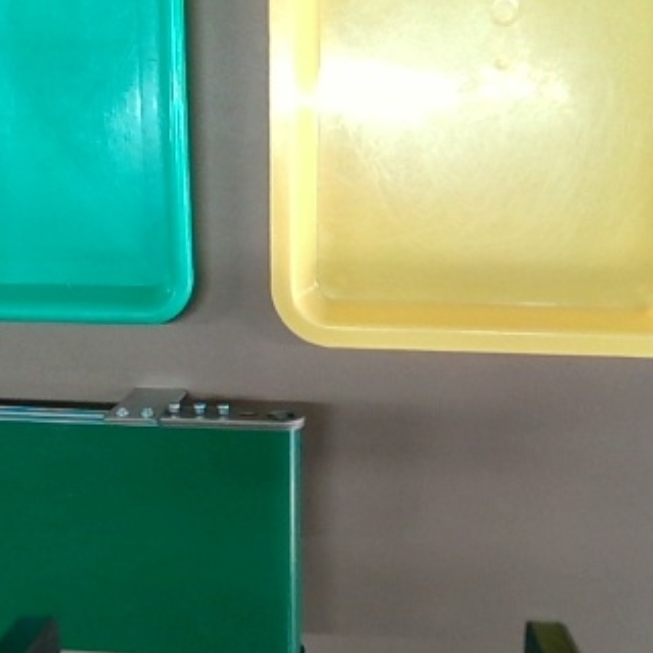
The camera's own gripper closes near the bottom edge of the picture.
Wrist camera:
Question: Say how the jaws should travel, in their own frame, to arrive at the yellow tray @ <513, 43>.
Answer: right: 107 mm, up: 204 mm, forward: 316 mm

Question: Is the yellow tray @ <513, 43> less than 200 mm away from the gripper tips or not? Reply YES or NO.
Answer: NO

